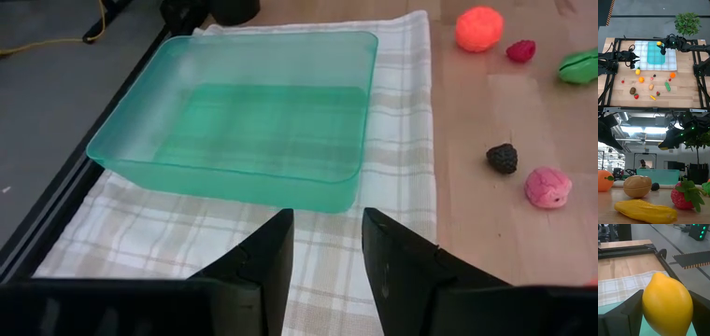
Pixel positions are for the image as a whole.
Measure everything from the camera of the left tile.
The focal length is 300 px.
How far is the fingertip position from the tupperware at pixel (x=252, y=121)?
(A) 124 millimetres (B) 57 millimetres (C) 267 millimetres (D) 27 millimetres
(C) 267 millimetres
